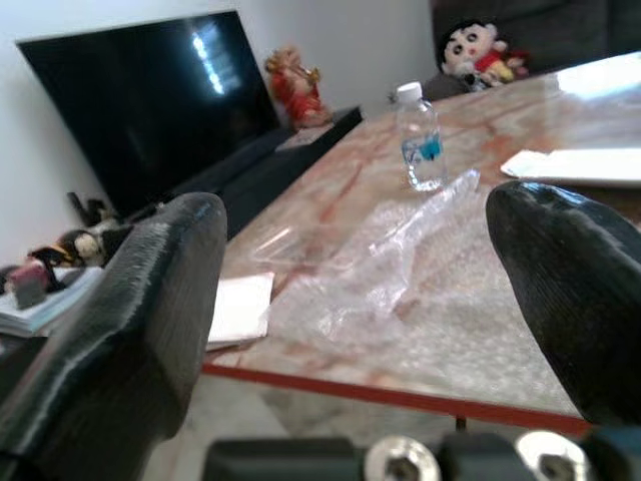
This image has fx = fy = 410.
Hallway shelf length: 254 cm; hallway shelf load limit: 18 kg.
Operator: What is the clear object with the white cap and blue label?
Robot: It is a plastic bottle.
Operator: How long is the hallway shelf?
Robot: 254 cm
Operator: Identify whichever of the spot at pixel (365, 149) and the plastic wrap at pixel (390, 261) lies farther from the camera.
Robot: The spot at pixel (365, 149).
Operator: What's the camera depth reading for the spot at pixel (247, 298)? I need it in inches.
Robot: 16.5 inches.
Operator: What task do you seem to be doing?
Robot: I seem to be reaching with an open gripper toward the things on the table, perhaps to clear it.
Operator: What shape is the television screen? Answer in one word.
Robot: Rectangular
